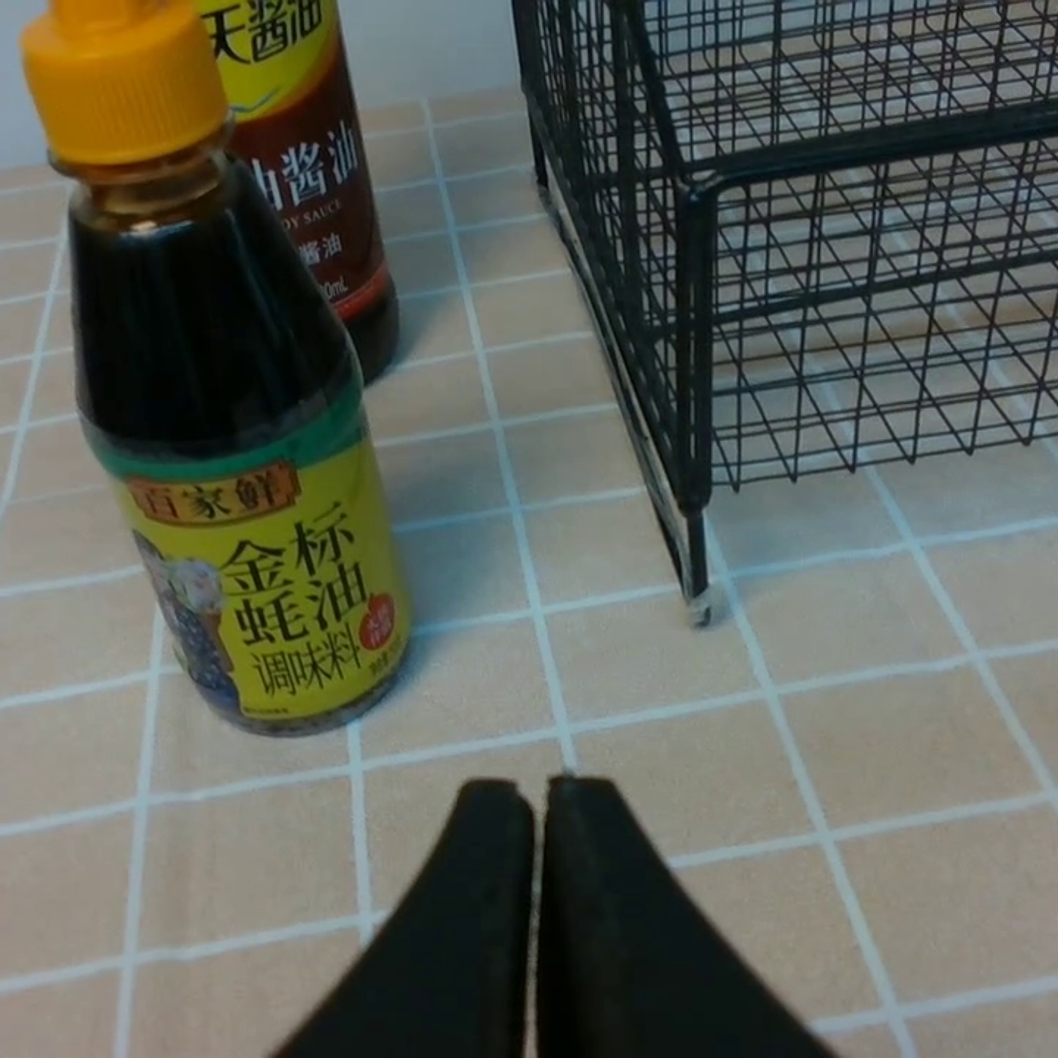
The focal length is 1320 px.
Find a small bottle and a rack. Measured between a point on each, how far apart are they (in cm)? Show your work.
Small bottle: pixel (213, 350), depth ≈ 23.5 cm
Rack: pixel (1004, 222), depth ≈ 44.2 cm
Difference in the image plane ≈ 22.8 cm
Depth difference = 44.2 − 23.5 = 20.7 cm
Straight-line distance = √(difference in the image plane² + depth difference²) = √(22.8² + 20.7²) = 30.8 cm
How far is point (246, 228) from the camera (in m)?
0.23
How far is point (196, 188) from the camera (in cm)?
22.4
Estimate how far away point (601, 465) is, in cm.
37.0
